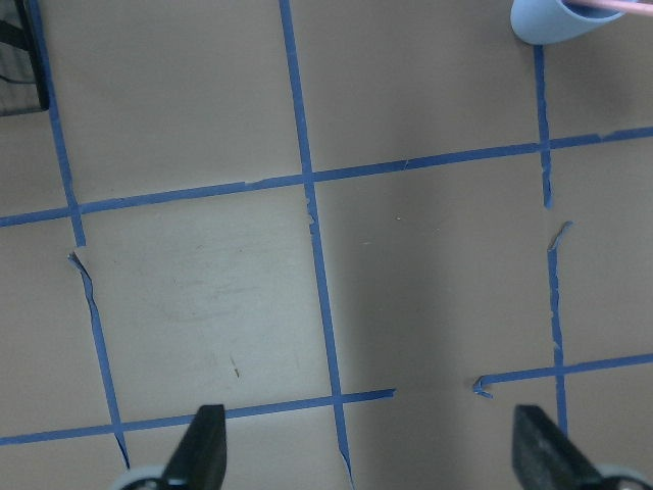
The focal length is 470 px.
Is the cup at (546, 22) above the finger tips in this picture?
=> Yes.
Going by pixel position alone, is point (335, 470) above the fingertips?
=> No.
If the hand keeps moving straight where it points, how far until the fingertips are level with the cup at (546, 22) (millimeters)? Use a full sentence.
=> In the pointing direction, the distance still to close between the jaws and the cup at (546, 22) is 262 millimeters.
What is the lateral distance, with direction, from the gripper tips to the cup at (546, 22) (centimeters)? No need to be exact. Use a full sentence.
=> The side-to-side move that centers the gripper on the cup at (546, 22) is 17 centimeters right.
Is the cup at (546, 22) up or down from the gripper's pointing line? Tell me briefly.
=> Go up.
